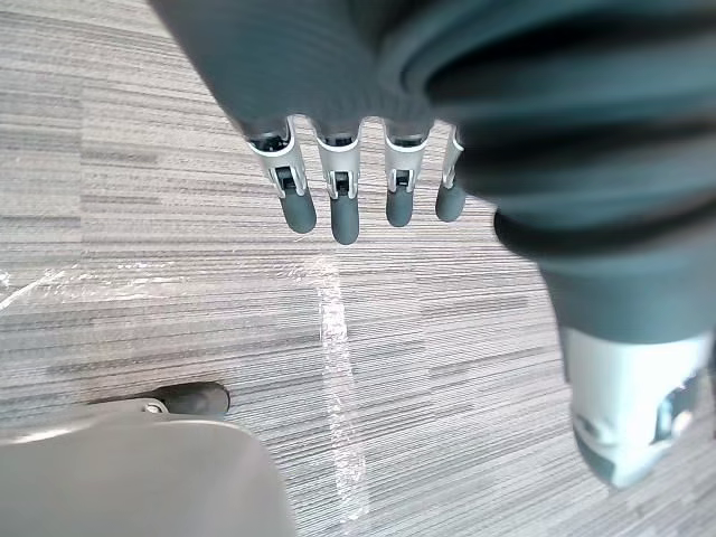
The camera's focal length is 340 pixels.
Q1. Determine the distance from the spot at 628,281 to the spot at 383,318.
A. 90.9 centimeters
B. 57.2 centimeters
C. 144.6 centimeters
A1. B

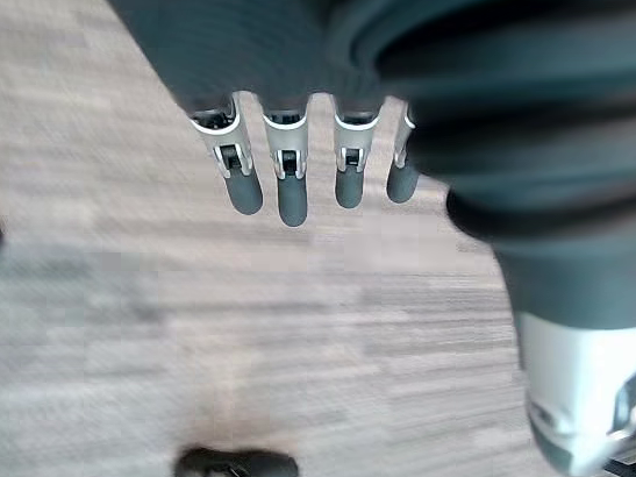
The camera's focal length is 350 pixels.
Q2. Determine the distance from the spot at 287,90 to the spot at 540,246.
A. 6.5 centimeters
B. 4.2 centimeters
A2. A

